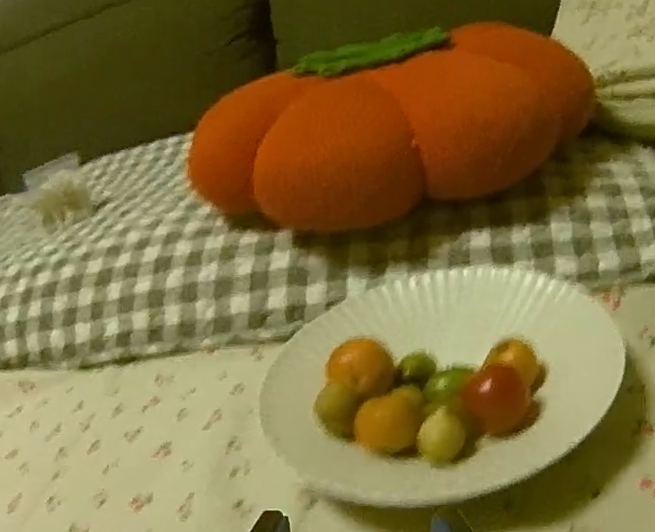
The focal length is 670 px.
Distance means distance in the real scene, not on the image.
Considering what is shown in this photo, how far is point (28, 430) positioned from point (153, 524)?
19.9 cm

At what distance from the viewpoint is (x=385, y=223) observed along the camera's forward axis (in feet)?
1.725

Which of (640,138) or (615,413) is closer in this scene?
(615,413)

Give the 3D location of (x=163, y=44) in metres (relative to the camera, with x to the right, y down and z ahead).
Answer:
(-0.261, -0.360, 1.015)

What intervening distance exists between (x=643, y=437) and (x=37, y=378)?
499 mm

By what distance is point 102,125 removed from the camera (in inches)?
41.98

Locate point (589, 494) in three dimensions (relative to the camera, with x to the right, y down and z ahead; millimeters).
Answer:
(131, 112, 303)

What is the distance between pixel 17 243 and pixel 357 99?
1.748ft

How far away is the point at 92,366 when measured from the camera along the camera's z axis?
1.831 feet

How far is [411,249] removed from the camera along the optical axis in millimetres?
502

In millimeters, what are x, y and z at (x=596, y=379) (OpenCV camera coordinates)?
(142, 57, 331)

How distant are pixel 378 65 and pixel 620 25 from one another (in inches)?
11.86

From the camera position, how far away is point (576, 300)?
39.0 cm

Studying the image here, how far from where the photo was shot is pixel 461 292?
1.471 feet

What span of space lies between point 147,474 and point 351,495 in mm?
175

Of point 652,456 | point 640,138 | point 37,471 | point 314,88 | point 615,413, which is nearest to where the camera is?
point 652,456

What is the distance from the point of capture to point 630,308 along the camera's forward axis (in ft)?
1.338

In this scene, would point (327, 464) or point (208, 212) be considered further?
point (208, 212)

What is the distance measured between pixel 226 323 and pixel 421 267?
156 mm

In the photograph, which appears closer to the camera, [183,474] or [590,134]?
[183,474]

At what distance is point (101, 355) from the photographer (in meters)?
0.549

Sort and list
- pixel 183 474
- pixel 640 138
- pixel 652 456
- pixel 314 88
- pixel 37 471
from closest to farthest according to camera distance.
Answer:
pixel 652 456 → pixel 183 474 → pixel 37 471 → pixel 314 88 → pixel 640 138

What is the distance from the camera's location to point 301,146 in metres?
0.485
